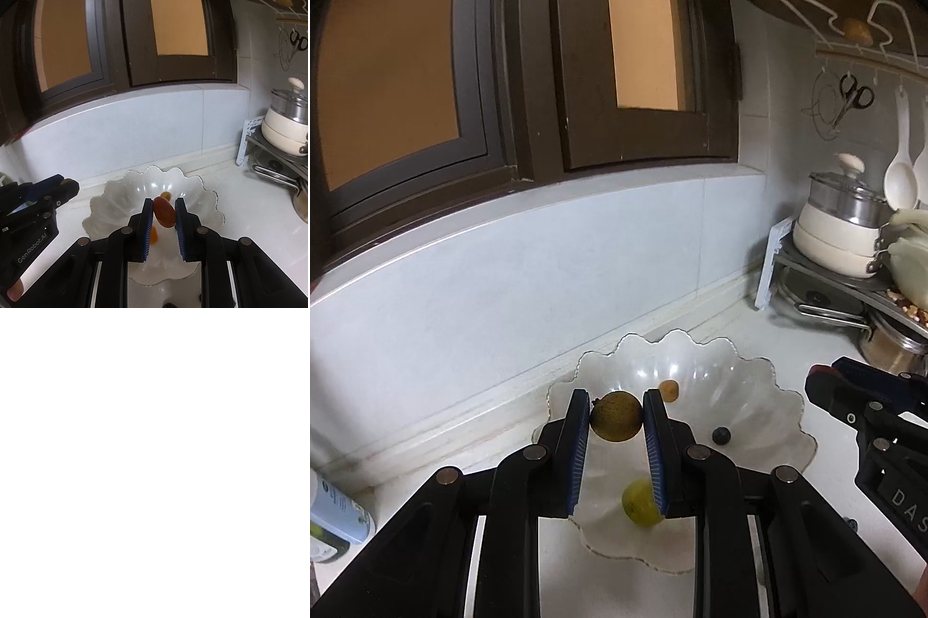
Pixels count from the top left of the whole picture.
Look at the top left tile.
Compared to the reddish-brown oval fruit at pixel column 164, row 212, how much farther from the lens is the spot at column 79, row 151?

23.6 cm

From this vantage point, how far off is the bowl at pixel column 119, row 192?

35.4 cm

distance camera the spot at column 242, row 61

34.1 cm

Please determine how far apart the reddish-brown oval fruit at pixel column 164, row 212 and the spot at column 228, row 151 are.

42.7 cm

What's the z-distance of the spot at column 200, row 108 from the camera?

36.3 cm

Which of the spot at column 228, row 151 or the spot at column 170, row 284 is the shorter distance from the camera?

the spot at column 170, row 284

